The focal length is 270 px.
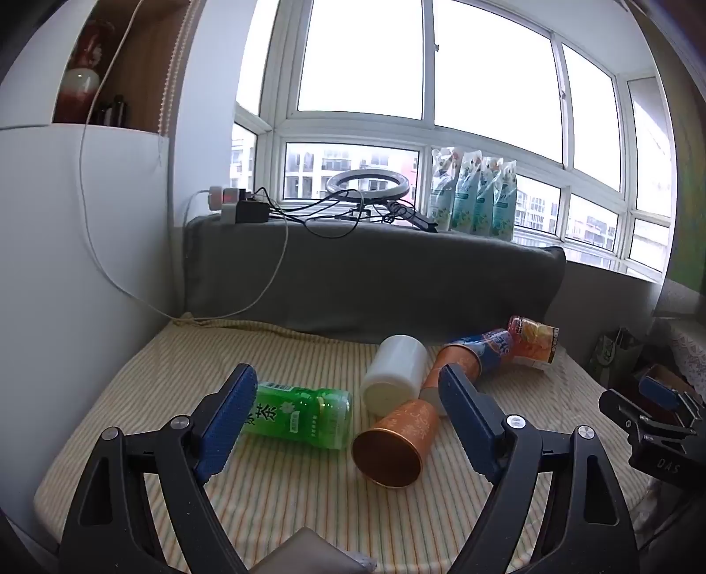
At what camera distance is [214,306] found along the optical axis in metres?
0.515

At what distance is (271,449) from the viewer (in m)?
0.249

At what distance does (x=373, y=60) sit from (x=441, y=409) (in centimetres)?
143.5

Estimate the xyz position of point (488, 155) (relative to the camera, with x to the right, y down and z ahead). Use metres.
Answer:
(0.703, -0.693, 1.105)

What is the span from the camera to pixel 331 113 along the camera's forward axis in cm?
105.1

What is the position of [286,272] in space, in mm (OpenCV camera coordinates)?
(-114, -40, 494)

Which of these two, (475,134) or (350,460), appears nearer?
(350,460)

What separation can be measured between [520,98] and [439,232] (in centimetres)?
131.9

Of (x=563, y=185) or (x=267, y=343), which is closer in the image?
(x=267, y=343)

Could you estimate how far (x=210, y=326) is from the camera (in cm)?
48.8

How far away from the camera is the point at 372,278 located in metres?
0.501

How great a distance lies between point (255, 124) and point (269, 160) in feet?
0.691

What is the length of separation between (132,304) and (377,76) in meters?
1.337

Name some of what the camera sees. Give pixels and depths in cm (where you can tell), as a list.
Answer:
- white cylinder (397,373): 29.5 cm
- orange cup (394,441)
- green tea bottle (305,417): 24.3 cm

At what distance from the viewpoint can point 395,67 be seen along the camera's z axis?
969 millimetres

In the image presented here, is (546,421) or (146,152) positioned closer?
(546,421)

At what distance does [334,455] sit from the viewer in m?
0.252

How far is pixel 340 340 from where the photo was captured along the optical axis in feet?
1.742
